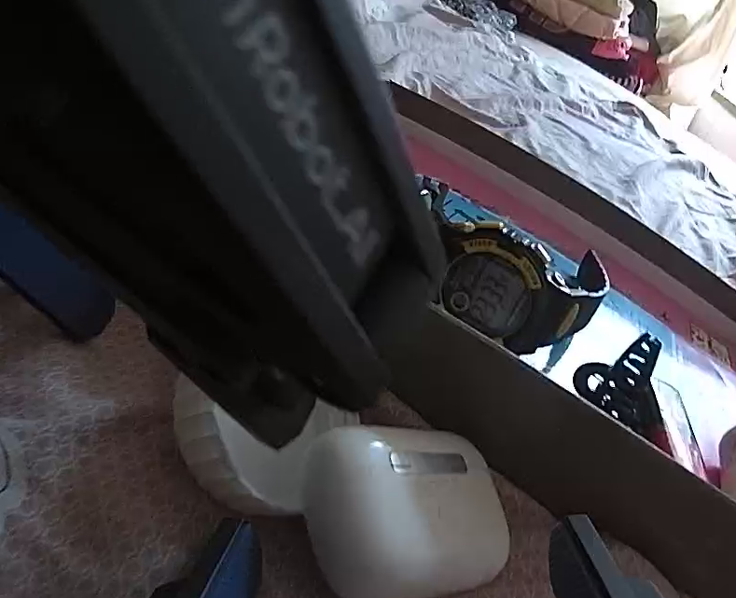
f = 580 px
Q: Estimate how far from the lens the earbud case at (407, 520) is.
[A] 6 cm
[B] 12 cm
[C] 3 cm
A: B
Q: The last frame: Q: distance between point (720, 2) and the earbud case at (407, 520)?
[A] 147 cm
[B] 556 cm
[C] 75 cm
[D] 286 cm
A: D
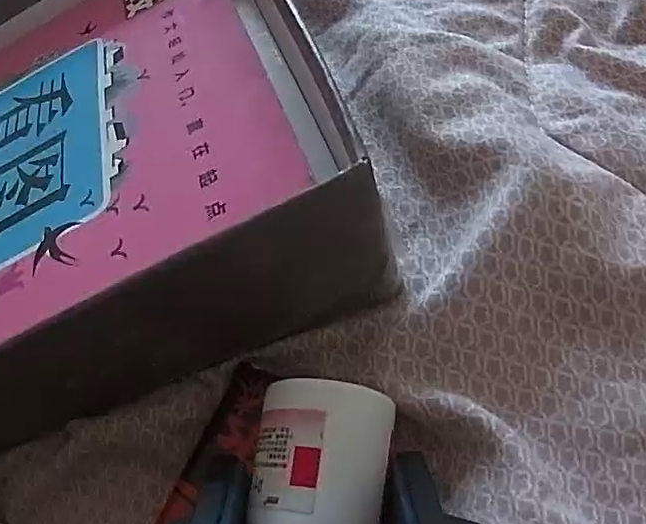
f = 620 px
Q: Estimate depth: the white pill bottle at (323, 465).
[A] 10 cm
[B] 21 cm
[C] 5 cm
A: A
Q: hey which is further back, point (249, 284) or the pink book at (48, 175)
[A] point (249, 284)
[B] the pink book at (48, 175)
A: B
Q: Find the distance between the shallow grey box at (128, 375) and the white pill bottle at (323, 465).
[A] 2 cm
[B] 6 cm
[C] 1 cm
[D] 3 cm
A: B
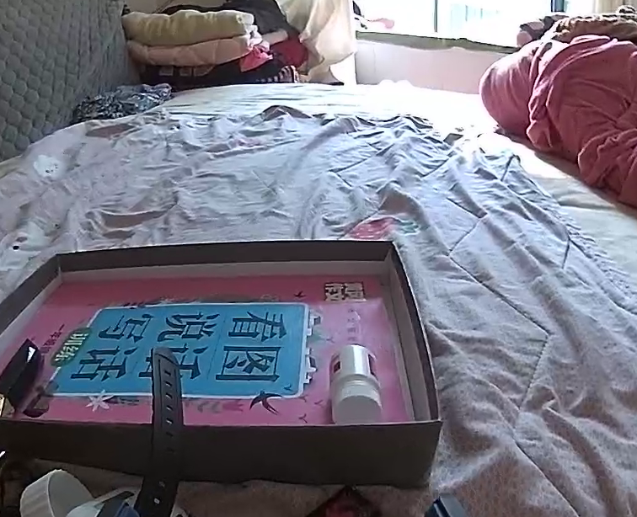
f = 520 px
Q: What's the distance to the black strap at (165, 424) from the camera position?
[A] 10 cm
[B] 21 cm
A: B
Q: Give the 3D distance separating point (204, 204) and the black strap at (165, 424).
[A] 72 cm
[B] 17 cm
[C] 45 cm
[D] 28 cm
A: C
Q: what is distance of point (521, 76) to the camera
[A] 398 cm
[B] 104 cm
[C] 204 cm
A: B
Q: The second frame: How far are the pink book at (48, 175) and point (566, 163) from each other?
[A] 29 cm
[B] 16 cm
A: B
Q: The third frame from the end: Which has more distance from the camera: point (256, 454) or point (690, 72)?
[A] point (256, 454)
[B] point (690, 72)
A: B
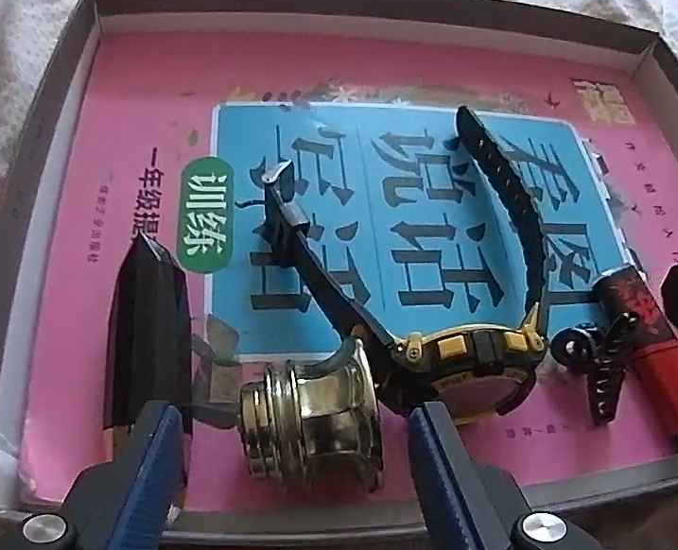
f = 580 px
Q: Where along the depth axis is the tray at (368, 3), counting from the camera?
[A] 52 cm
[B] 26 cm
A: B
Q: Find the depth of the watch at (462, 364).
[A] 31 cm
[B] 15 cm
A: B
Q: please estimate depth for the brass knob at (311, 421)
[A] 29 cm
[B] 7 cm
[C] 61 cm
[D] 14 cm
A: D
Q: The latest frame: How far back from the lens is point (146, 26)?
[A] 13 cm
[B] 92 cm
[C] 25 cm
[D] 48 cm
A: C
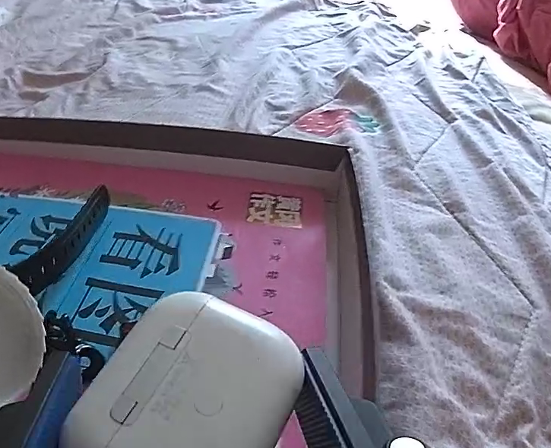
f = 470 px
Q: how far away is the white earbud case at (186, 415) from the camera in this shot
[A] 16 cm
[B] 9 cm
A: B
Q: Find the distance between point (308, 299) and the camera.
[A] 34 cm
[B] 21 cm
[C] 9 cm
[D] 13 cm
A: B
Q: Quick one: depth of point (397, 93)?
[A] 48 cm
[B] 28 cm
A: A
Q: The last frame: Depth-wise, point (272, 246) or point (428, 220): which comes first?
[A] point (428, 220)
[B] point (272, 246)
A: B
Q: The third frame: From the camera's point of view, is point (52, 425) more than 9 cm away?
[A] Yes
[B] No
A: A
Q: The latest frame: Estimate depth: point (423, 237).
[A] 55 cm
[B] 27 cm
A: B
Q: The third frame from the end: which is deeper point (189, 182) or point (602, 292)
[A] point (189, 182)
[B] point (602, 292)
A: A
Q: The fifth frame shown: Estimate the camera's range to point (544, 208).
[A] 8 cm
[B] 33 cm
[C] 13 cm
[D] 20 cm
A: B
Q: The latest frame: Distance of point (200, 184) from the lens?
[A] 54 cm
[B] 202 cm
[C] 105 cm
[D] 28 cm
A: D
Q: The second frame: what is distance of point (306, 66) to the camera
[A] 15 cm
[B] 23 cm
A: A
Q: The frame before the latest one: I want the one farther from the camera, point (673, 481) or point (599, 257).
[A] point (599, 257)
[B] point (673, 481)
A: A
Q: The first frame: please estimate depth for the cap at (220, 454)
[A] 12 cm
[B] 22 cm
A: A
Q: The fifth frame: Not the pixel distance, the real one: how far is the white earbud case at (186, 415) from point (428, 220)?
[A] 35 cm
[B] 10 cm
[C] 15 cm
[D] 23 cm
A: D
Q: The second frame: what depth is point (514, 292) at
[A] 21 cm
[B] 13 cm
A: B
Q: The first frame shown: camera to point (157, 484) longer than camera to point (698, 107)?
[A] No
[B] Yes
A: A
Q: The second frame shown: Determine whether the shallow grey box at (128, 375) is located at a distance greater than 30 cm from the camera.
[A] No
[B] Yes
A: A
